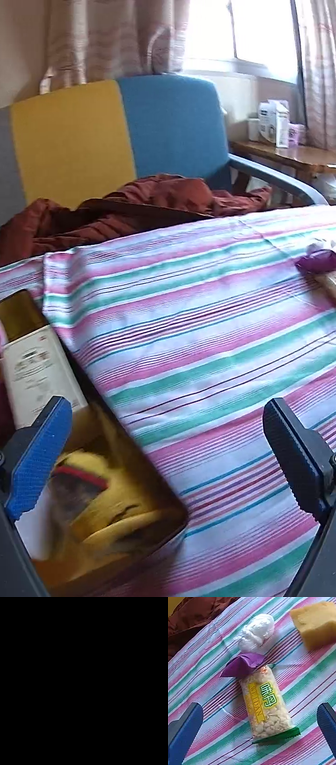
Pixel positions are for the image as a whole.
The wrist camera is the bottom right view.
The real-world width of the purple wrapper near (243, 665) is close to 0.033 m.
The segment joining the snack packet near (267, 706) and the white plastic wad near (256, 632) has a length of 0.116 m.
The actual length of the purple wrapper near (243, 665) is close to 0.060 m.
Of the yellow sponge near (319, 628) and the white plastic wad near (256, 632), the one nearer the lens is the yellow sponge.
